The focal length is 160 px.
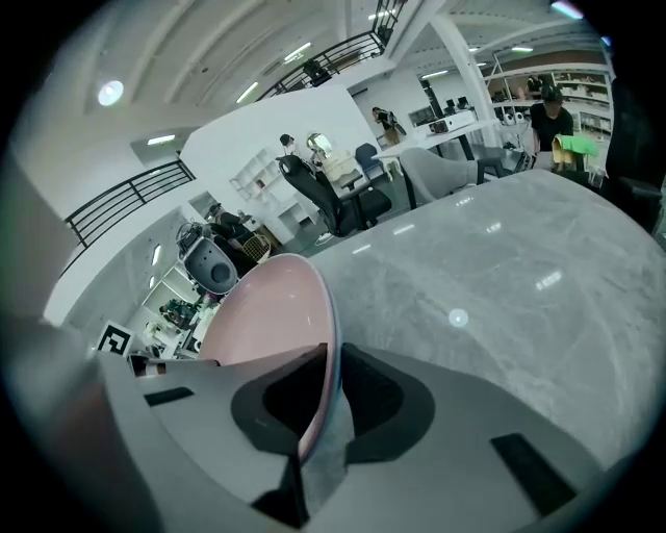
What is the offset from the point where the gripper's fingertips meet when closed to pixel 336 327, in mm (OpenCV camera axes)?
(8, -13, -4)

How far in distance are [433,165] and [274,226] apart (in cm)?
335.6

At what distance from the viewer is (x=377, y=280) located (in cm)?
24.6

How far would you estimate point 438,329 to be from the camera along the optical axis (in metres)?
0.15

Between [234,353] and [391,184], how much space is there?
3095mm

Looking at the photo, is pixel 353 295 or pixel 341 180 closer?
pixel 353 295

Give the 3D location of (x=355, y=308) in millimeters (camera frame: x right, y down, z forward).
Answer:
(30, 62, 232)

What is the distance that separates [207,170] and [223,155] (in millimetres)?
635

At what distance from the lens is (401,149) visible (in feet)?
2.60

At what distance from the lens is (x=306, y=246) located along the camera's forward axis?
2702 mm

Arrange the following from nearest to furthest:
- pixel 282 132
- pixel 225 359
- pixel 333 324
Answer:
pixel 333 324 < pixel 225 359 < pixel 282 132

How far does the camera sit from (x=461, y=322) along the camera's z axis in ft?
0.44

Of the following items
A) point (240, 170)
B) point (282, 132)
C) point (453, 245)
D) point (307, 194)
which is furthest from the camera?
point (240, 170)

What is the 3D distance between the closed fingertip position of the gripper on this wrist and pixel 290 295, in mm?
77

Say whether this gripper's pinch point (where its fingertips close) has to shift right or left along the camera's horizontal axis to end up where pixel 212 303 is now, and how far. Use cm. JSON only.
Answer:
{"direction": "left", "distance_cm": 48.3}

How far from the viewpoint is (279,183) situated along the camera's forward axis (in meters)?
3.10

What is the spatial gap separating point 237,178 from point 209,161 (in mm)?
919

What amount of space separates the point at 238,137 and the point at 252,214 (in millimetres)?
1806

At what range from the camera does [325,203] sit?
117.3 centimetres

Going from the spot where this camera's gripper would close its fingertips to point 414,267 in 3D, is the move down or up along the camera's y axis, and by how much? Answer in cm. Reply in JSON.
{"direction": "up", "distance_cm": 5.4}

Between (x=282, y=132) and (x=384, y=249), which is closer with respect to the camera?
(x=384, y=249)

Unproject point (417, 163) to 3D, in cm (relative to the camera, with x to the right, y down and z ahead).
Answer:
(30.9, -39.0, 48.7)

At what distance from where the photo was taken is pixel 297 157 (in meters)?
1.15

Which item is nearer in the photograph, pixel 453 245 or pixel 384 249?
pixel 453 245

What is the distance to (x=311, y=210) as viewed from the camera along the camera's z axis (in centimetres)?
331.9

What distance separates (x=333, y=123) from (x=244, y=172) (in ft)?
7.17

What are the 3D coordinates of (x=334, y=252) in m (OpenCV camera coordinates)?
(-0.002, -0.038, 0.384)
